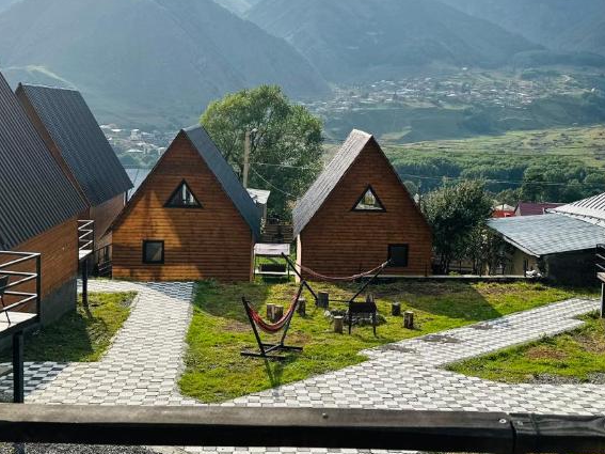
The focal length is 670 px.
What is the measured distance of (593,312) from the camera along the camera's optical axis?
85.8ft

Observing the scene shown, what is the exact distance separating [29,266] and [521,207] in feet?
192

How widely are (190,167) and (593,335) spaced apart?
18.2 m

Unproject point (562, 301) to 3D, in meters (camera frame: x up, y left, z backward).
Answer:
(-3.15, -11.07, -28.20)

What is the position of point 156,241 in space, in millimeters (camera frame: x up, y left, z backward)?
(-635, 6721, -31428)

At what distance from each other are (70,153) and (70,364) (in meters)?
19.1

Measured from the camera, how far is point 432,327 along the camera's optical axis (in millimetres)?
23798

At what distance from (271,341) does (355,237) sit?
40.5 ft

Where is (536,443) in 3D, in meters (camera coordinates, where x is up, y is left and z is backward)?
(-0.91, -0.99, -2.86)

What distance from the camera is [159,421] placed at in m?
2.95

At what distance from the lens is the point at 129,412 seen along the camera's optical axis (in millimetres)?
3018

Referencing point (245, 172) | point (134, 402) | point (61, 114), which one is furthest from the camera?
point (245, 172)

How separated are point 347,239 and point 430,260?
164 inches

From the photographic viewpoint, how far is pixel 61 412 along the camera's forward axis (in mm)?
3007

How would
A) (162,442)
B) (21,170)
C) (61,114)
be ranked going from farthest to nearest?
1. (61,114)
2. (21,170)
3. (162,442)

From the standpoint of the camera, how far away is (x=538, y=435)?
9.35ft

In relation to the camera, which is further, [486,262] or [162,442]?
[486,262]

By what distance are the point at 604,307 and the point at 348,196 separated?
12.2 meters

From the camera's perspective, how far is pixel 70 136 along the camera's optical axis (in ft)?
118

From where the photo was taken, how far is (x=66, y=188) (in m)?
25.3

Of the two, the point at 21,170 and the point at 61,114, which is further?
the point at 61,114

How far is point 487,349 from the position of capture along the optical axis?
20.8 meters

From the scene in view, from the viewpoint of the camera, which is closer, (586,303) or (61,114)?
(586,303)
